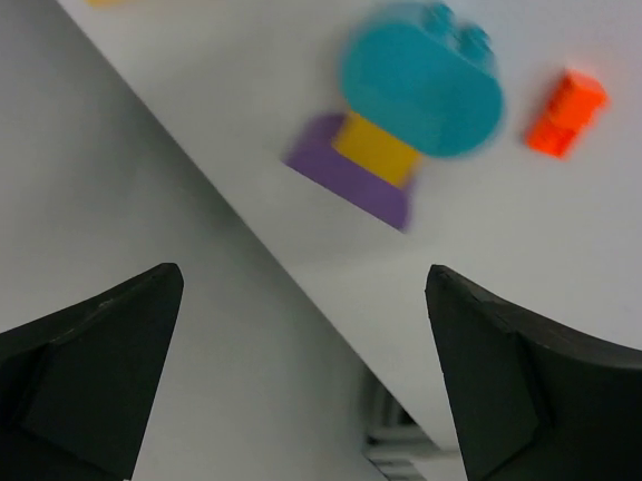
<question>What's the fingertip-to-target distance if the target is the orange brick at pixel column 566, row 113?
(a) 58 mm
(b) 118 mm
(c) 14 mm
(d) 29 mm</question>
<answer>(b)</answer>
